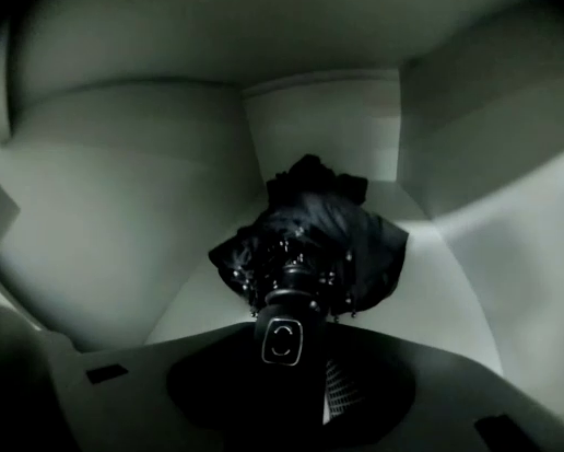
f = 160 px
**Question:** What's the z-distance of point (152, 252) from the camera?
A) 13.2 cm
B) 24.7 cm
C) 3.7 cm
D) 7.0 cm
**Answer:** A

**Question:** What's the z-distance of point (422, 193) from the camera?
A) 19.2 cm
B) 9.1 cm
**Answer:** A

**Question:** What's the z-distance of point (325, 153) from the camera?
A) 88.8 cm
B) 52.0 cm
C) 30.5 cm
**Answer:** C

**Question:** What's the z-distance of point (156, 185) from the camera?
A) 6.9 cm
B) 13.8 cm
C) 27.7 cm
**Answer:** B

